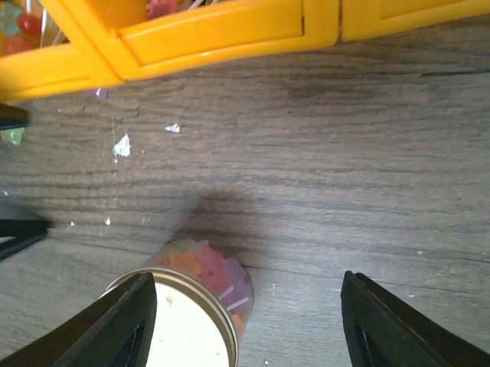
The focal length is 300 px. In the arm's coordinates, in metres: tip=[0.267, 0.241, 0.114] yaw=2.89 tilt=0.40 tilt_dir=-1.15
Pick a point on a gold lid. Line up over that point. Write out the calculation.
Gold lid: at (169, 277)
Spot straight below the gripper: (287, 217)
Error right in the image ≈ -0.052 m
Error up in the image ≈ -0.021 m
Image right, in the arm's axes = (cos(yaw), sin(yaw)) = (cos(2.89), sin(2.89)) = (-0.969, 0.249)
Image up, in the arm's axes = (-sin(yaw), cos(yaw)) = (-0.249, -0.969)
Move = error right * image right + error up * image up = -0.052 * (-0.969, 0.249) + (-0.021) * (-0.249, -0.969) = (0.056, 0.007) m
Goal = tip + move = (0.267, 0.241) + (0.056, 0.007) = (0.323, 0.248) m
Length of the move = sqrt(0.056^2 + 0.007^2) = 0.056 m
Lined up to begin with (within 0.02 m)? 0.056 >= 0.02, so no
